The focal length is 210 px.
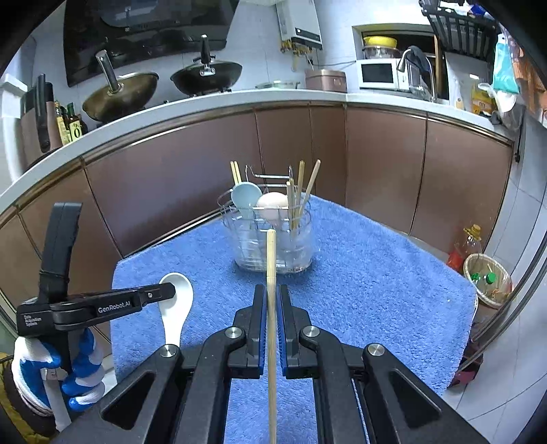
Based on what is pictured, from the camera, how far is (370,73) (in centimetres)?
105.4

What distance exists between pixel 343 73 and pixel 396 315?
1.552m

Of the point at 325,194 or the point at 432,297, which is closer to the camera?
the point at 432,297

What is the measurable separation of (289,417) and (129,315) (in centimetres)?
31.5

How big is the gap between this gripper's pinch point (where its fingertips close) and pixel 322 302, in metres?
0.204

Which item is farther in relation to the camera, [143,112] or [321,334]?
[143,112]

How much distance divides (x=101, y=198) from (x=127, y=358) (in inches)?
16.59

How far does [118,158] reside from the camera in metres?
0.418

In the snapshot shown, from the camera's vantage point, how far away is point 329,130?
0.907m

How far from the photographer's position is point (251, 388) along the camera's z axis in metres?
0.207

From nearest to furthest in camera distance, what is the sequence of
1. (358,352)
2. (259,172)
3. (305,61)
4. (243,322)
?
(358,352) → (243,322) → (259,172) → (305,61)

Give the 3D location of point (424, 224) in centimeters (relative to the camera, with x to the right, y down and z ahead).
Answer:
(79.9, -7.1, 87.9)

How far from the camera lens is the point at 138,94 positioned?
50.7 centimetres

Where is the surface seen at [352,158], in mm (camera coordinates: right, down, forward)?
(461, -448, 1062)

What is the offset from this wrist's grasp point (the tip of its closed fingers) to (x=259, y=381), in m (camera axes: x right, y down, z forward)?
(-0.014, 0.140, 0.085)

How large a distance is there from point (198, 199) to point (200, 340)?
1.552 feet

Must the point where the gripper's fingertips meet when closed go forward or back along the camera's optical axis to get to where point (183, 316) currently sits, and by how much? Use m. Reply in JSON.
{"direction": "forward", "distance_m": 0.083}

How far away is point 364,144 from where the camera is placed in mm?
960

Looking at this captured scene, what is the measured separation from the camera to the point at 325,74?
1074mm

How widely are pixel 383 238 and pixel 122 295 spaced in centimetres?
45.8

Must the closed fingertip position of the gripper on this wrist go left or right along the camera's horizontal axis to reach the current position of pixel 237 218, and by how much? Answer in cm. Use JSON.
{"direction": "left", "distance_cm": 5.3}

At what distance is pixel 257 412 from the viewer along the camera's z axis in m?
0.179

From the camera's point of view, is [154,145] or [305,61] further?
[305,61]

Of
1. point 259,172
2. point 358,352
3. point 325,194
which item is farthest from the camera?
point 325,194

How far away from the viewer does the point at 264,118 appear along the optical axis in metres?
0.663

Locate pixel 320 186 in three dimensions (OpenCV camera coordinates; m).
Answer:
(0.252, -0.261, 1.025)

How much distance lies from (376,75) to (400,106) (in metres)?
0.675
